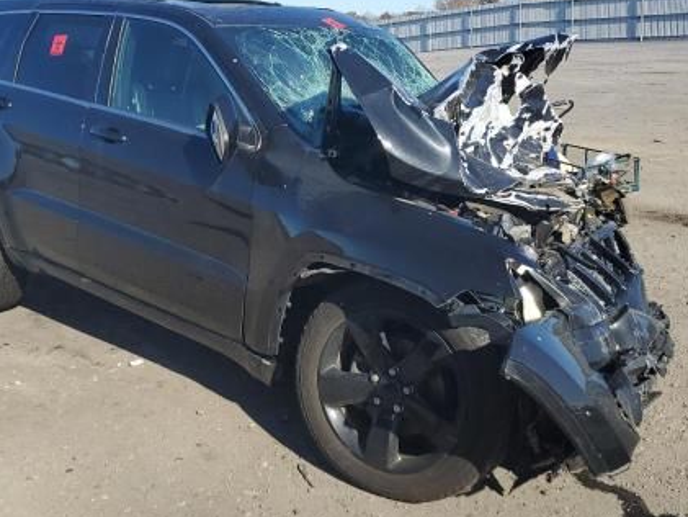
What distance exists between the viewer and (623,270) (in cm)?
408

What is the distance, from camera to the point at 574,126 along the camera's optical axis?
545 inches

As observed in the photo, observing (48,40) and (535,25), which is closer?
(48,40)

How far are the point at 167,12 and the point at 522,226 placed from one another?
6.80 feet

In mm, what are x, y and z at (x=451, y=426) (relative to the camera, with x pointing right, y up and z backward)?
(404, -631, -3379)

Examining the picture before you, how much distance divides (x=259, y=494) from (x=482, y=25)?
122 feet

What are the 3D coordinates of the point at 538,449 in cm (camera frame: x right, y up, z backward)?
(73, -72, -341)

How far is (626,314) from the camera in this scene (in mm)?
3586

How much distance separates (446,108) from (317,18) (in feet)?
3.87

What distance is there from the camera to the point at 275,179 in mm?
3706

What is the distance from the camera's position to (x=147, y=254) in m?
4.20

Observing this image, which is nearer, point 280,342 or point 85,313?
point 280,342

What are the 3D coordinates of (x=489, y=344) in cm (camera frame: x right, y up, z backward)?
(53, -31, -326)

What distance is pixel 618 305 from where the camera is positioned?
3.68 meters

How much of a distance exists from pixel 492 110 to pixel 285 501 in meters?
2.04

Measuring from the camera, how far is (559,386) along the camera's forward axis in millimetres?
2979

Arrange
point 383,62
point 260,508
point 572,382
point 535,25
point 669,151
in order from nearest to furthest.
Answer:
point 572,382
point 260,508
point 383,62
point 669,151
point 535,25

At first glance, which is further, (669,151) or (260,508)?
(669,151)

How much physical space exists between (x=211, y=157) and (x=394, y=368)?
126 cm

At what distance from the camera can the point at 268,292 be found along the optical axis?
3735 millimetres

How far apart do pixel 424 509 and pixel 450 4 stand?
6220cm

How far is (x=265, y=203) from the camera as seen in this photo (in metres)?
3.72

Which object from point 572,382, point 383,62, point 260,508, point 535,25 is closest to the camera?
point 572,382
